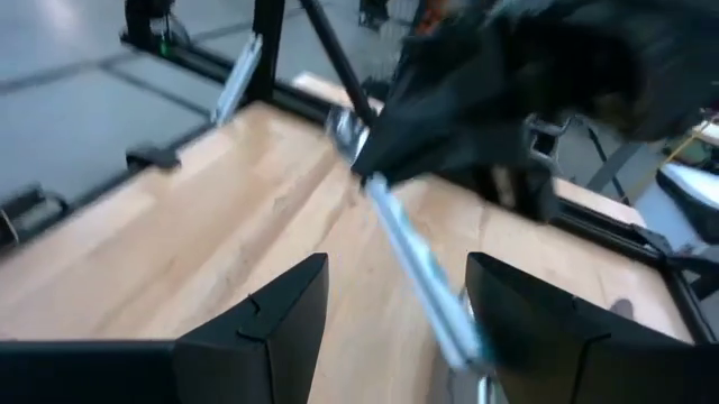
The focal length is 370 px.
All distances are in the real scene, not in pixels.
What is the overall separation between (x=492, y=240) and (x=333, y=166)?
258mm

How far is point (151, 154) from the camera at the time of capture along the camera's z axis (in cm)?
45.3

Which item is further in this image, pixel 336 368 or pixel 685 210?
pixel 685 210

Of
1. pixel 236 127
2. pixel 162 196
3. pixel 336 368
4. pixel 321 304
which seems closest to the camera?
pixel 321 304

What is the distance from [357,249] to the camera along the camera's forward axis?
0.44m

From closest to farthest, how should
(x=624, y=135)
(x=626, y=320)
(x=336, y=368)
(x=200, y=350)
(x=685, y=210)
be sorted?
(x=200, y=350), (x=626, y=320), (x=624, y=135), (x=336, y=368), (x=685, y=210)

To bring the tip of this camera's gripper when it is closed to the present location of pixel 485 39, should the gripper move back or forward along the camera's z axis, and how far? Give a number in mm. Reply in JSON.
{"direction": "forward", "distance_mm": 46}

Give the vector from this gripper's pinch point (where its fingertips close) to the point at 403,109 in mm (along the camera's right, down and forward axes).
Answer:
(10, -65, 68)

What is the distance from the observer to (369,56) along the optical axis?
3.40 meters

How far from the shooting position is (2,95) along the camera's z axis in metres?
1.76

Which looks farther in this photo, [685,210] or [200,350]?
[685,210]

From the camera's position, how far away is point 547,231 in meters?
0.58

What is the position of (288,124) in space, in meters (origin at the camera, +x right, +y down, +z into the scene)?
(-0.123, -0.137, 0.613)

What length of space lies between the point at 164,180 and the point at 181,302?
0.18 metres

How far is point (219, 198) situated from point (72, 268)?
160mm

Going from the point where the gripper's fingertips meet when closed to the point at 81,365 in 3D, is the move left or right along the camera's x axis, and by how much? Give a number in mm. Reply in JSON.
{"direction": "left", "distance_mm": 38}

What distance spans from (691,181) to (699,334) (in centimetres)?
163.6

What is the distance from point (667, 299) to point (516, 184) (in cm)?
49.7

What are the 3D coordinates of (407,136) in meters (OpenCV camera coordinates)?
(0.021, -0.031, 0.167)

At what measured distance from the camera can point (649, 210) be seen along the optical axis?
1765mm

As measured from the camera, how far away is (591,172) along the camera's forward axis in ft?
9.21

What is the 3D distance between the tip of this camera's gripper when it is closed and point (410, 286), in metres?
0.32

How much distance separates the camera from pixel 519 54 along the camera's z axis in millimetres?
163

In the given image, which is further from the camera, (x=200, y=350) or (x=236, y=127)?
(x=236, y=127)

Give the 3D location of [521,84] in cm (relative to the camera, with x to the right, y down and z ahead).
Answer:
(7.4, -5.5, 16.7)

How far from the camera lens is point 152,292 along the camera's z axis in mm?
328

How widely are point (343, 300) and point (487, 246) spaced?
0.779 ft
